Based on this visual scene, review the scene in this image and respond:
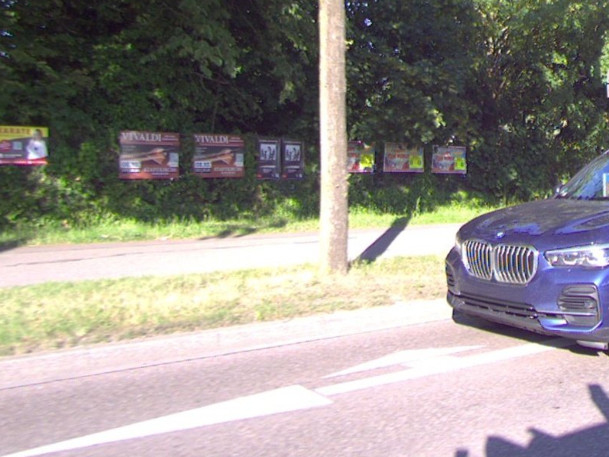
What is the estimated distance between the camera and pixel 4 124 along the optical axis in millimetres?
13403

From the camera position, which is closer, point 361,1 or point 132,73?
point 132,73

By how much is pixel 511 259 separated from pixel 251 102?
14293mm

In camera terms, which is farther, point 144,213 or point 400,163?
point 400,163

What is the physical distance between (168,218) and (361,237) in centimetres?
415

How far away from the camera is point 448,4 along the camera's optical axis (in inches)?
708

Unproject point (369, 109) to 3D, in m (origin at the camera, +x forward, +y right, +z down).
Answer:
(17.10, 1.47, -2.58)

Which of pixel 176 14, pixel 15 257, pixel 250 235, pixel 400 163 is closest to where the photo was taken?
pixel 15 257

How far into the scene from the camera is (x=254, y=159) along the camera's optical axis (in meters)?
16.4

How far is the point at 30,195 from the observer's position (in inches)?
529

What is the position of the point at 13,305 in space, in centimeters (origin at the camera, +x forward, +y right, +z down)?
(775, -262, 66)

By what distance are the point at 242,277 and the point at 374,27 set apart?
9.65m

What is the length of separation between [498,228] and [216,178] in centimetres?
1032

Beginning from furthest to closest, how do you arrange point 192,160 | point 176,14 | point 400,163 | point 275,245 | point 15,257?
point 400,163
point 192,160
point 176,14
point 275,245
point 15,257

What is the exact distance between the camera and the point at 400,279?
8.53 m

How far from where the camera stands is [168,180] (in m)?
15.2

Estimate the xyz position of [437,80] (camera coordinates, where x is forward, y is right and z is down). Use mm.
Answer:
(16757, 2985, -3199)

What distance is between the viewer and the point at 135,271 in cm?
974

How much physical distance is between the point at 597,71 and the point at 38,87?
33.0 feet

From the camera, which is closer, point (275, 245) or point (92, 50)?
point (275, 245)

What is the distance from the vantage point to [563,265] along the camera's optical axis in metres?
5.57

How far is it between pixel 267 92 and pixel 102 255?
692 cm

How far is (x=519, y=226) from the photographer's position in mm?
5977
